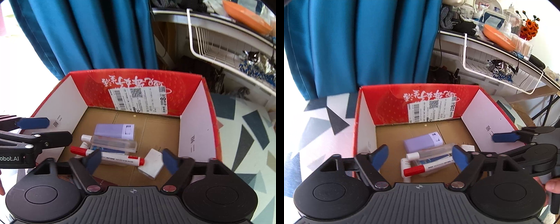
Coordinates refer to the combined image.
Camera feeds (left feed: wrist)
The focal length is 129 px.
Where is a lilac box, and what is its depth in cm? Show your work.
Location: (115, 130)
Endpoints: (94, 130), (133, 132)
Span in the image = √((133 − 94)² + (132 − 130)²) = 39 px
Real span ≈ 8.5 cm
Distance = focal length × real span ÷ span in the image = 129 × 8.5 ÷ 39 = 28.1 cm
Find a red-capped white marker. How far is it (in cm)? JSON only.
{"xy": [110, 156], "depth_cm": 22.4}
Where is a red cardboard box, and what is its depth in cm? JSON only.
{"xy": [195, 130], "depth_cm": 19.1}
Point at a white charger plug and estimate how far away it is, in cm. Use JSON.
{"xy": [152, 163], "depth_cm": 21.2}
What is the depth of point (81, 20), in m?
0.255
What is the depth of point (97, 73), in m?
0.257
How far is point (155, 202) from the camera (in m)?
0.048
